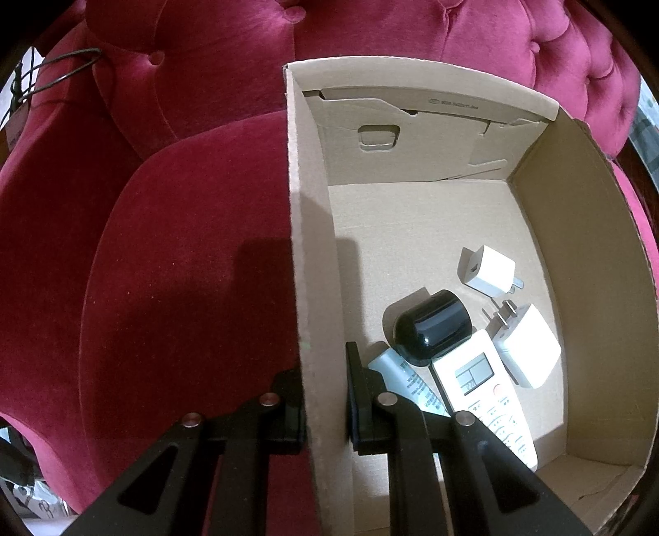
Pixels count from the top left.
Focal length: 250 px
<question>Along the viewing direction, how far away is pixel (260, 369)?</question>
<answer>The depth is 16.1 cm.</answer>
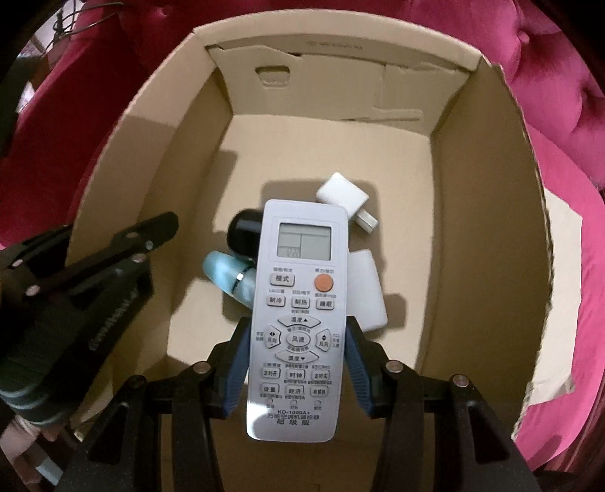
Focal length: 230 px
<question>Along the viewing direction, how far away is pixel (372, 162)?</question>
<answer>The depth is 17.9 cm.</answer>
